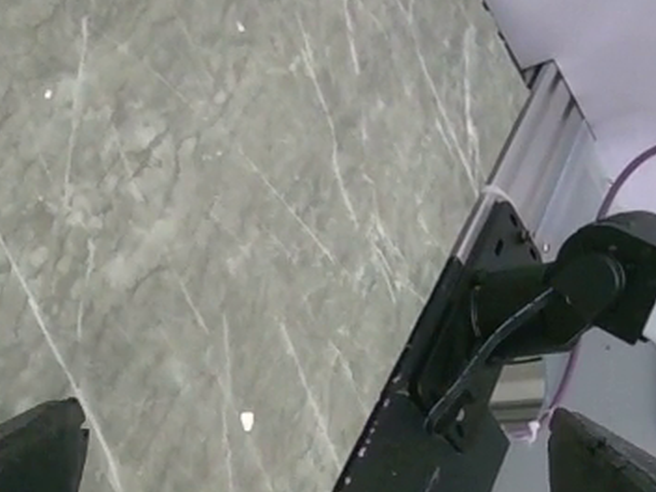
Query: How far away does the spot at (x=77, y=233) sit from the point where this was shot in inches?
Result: I'd say 14.3 inches.
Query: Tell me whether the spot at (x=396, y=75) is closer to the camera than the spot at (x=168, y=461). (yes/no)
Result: No.
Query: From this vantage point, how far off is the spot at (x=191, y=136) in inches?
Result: Around 16.6 inches.
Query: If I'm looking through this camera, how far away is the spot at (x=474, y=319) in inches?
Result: Its depth is about 21.7 inches.
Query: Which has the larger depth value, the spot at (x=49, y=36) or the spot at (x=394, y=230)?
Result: The spot at (x=394, y=230) is deeper.
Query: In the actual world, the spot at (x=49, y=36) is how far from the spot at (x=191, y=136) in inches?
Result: Somewhere around 3.2 inches.
